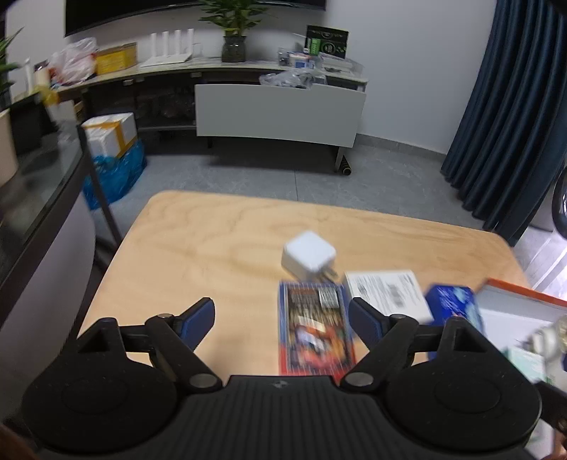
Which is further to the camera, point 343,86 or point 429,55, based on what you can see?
point 429,55

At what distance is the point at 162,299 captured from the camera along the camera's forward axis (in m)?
0.225

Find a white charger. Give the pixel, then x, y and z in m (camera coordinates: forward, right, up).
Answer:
(308, 256), at (0.246, 0.025, -0.013)

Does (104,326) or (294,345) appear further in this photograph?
(294,345)

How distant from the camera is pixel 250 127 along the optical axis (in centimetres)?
90.3

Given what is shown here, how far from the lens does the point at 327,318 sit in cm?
20.9

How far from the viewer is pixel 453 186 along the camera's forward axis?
1266mm

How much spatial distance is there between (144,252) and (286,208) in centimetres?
18.0

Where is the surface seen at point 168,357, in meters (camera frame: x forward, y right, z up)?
(0.070, -0.035, -0.035)

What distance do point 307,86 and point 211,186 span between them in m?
0.529

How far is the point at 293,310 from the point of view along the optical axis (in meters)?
0.213

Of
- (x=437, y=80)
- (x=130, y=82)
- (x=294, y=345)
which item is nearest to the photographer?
(x=294, y=345)

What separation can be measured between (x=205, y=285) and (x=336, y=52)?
122.3 centimetres

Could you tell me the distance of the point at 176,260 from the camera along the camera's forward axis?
25.9 centimetres

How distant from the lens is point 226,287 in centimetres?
24.4

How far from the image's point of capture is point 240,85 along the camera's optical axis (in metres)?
0.777

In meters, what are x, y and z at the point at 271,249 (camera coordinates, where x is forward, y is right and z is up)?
(0.285, -0.012, -0.008)

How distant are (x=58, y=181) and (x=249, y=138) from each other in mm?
1163
